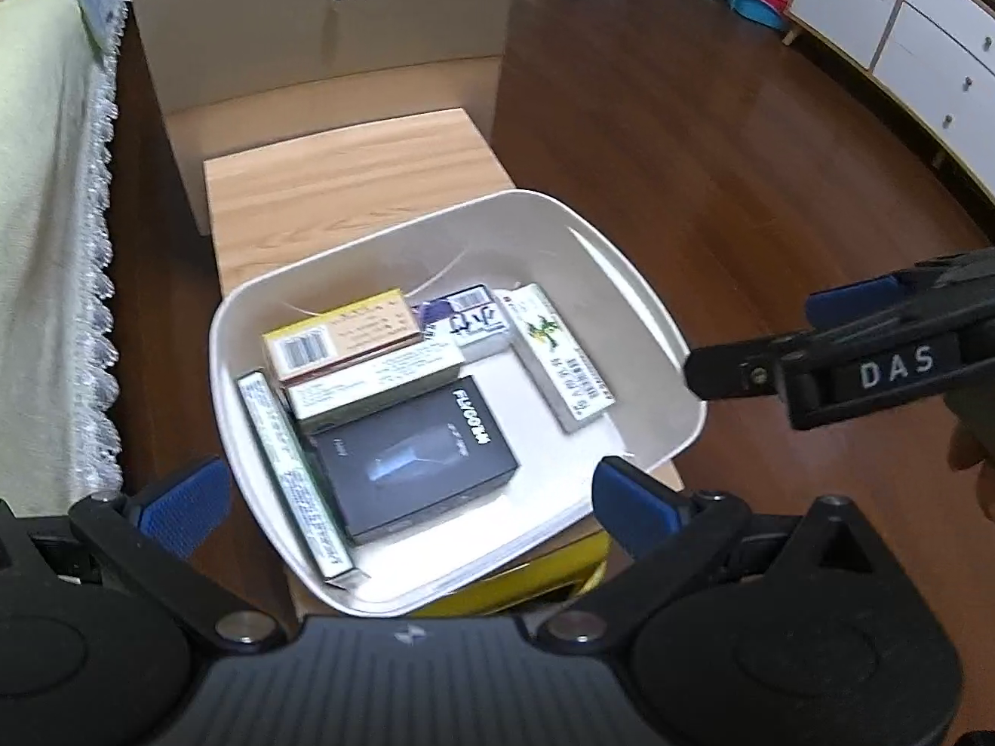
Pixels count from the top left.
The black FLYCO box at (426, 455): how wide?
8.2 centimeters
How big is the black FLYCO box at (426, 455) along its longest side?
12.5 centimeters
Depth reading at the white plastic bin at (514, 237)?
46.9 centimeters
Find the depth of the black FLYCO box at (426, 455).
38.6 centimeters
